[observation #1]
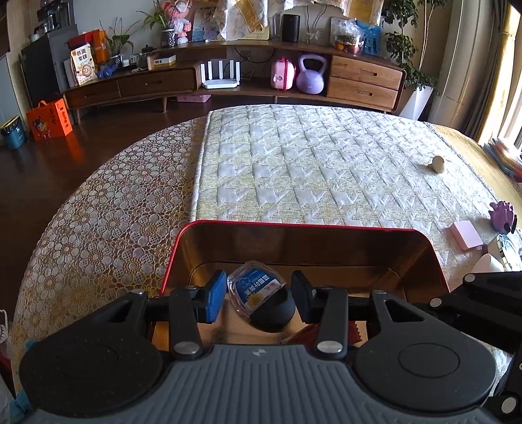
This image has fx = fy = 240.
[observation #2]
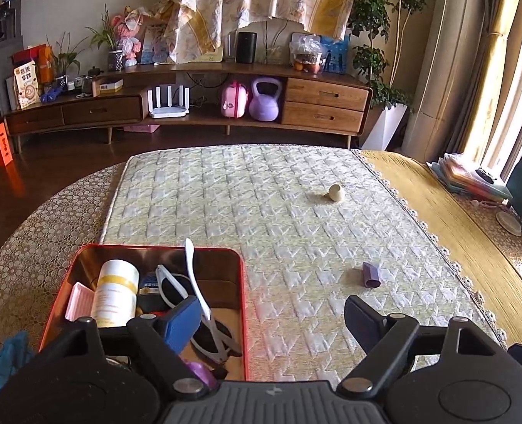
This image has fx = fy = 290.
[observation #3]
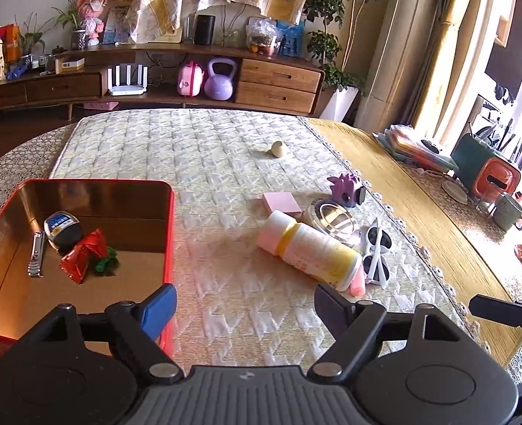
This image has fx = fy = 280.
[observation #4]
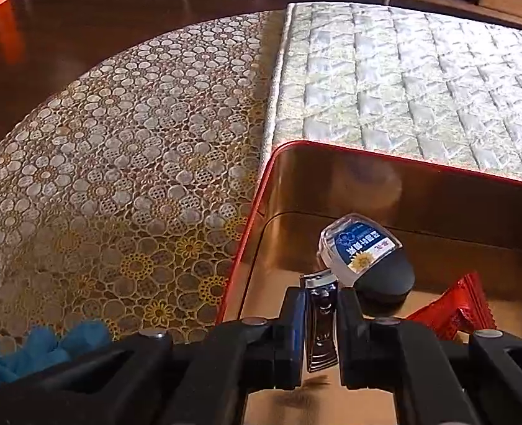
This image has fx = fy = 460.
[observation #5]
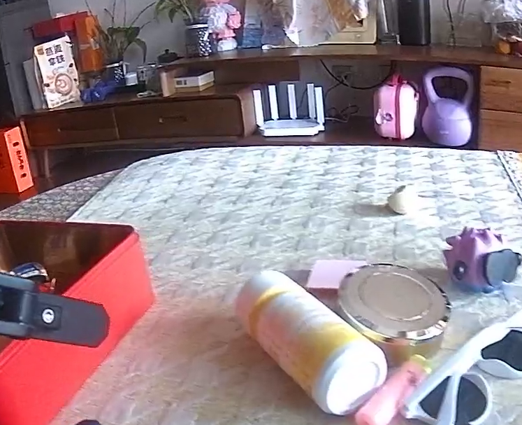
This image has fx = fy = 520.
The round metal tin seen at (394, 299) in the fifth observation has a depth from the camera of 12.8 inches.
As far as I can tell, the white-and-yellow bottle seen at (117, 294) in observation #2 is 9.7 inches from the camera.
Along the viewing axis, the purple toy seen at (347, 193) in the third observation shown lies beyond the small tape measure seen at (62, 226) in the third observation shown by 5.8 inches.
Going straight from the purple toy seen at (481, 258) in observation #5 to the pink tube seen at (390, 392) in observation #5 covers 5.4 inches.
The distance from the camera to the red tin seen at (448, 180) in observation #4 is 8.8 inches.
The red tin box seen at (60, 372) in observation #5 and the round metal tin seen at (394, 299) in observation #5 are 8.7 inches apart.
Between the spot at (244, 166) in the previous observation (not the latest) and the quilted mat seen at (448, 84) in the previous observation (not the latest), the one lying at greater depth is the quilted mat seen at (448, 84) in the previous observation (not the latest).
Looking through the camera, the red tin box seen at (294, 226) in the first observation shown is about 6.3 inches away.
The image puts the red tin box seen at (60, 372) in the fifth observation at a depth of 12.0 inches.
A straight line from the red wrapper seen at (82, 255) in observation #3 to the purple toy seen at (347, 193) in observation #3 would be 13.5 inches long.
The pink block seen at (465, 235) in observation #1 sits 8.8 inches from the camera.
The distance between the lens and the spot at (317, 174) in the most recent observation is 25.1 inches.
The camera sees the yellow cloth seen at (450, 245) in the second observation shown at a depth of 17.0 inches.
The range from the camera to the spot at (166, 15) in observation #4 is 61.4 inches.
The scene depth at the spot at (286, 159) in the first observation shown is 12.6 inches.
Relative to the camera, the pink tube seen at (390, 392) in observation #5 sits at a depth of 10.6 inches.
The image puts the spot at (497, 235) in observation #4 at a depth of 9.6 inches.
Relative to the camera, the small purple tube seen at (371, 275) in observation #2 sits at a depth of 13.4 inches.
